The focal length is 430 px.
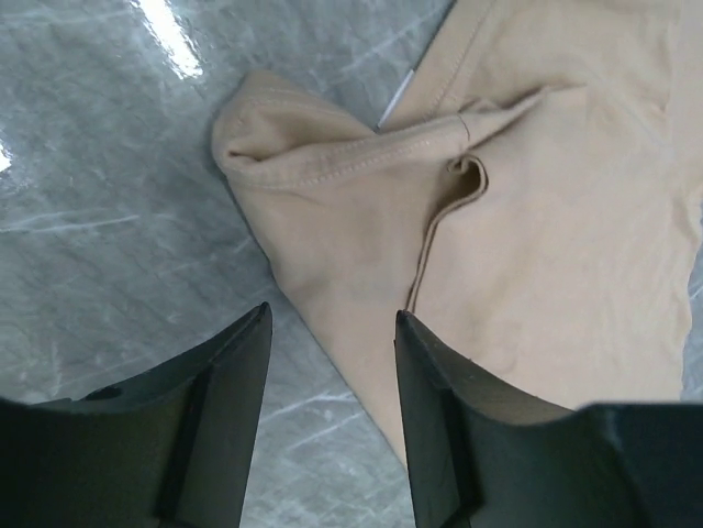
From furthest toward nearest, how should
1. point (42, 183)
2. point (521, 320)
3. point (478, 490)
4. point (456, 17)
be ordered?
point (521, 320) → point (456, 17) → point (42, 183) → point (478, 490)

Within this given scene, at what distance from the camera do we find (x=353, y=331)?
0.243 m

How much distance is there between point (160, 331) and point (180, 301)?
0.016 m

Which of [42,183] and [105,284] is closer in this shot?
[42,183]

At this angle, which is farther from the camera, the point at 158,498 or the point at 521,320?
the point at 521,320

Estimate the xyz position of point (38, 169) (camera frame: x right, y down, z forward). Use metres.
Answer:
(-0.109, -0.034, 0.149)

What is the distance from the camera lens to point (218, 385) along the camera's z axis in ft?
0.297

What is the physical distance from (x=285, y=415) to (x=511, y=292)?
170mm

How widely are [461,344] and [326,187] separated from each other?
0.162 m

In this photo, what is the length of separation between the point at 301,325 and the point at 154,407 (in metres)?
0.163

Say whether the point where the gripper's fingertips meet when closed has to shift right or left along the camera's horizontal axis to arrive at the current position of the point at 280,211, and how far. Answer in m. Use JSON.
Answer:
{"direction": "left", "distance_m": 0.025}

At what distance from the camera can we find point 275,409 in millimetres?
239

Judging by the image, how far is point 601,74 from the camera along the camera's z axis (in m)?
0.253

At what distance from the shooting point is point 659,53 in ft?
0.881

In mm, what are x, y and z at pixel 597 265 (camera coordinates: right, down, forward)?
(193, -1, 332)

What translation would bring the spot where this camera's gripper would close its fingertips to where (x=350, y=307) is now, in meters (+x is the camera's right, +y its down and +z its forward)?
(0.006, 0.004, 0.086)

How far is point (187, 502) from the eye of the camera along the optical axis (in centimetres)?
7.6

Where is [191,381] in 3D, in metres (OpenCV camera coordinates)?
(-0.030, 0.022, 0.082)

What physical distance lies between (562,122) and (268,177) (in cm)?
16.8

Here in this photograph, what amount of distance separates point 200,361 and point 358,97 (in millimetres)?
143

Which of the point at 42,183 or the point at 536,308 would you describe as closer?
the point at 42,183

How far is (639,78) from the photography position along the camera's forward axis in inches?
10.62

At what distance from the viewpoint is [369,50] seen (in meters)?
0.187

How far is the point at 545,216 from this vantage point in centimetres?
28.2

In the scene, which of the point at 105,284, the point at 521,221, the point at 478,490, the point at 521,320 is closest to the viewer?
the point at 478,490

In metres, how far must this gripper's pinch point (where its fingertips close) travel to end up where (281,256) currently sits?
0.064

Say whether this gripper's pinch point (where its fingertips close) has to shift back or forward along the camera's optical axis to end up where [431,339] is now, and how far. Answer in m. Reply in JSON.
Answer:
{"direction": "back", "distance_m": 0.037}
